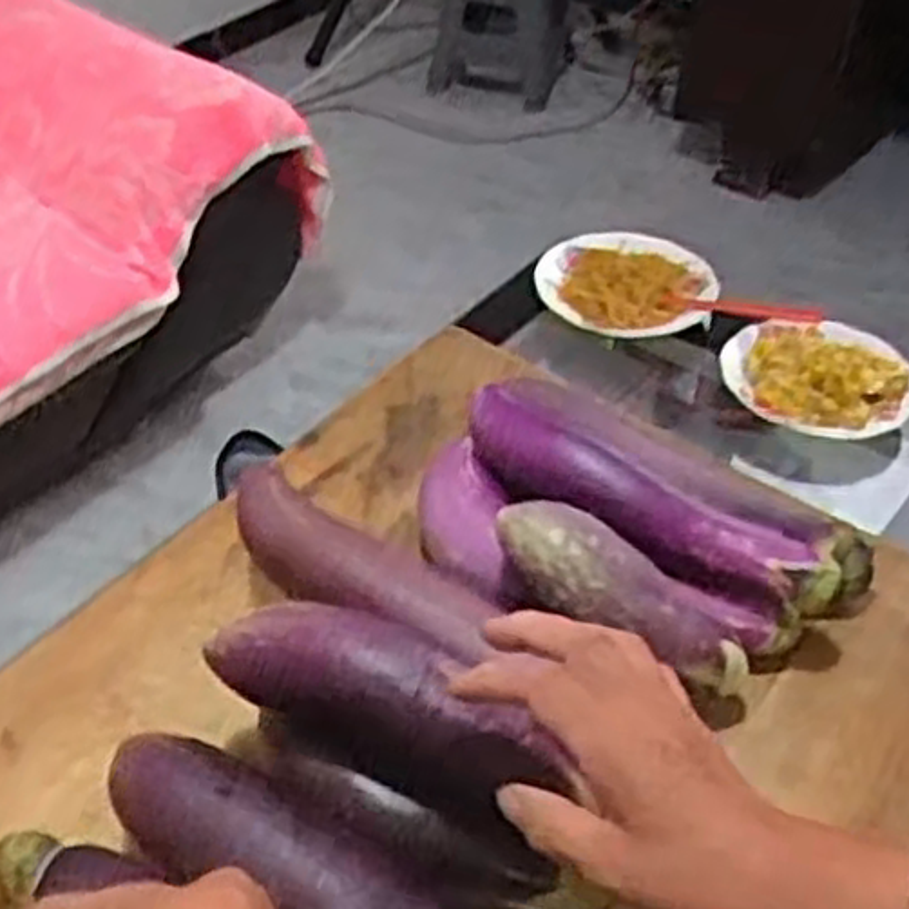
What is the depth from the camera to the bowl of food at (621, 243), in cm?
148.3
